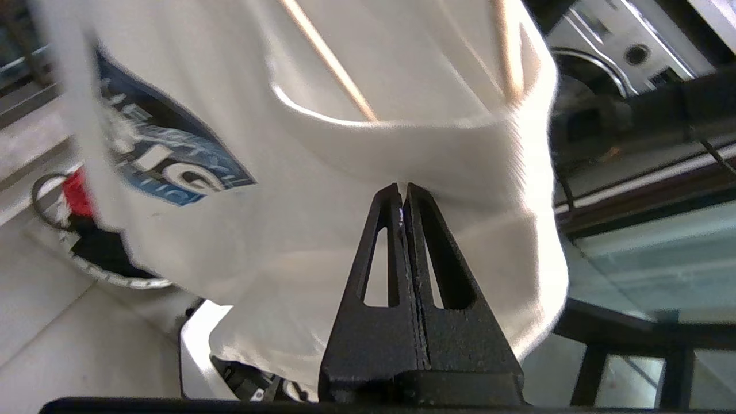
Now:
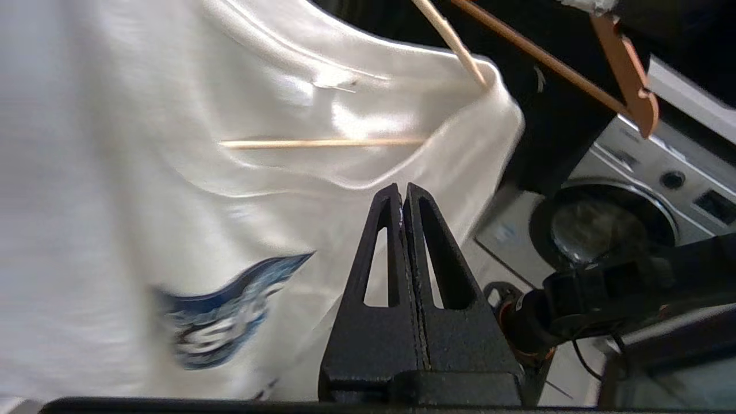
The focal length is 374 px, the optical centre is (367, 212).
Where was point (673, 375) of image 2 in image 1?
[585, 239]
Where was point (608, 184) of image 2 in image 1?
[576, 55]
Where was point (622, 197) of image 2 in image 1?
[585, 72]
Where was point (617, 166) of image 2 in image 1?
[588, 36]
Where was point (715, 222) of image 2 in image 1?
hidden
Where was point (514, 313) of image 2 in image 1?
hidden
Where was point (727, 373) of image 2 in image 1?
[630, 236]
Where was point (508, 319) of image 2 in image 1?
hidden
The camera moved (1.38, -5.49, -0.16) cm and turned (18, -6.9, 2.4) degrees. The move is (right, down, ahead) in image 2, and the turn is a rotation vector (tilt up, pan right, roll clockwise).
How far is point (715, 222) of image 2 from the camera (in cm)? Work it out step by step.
In image 1: hidden, so can't triangulate
Estimated depth: about 96.3 cm
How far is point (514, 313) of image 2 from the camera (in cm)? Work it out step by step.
In image 1: hidden, so can't triangulate
Estimated depth: about 55.1 cm
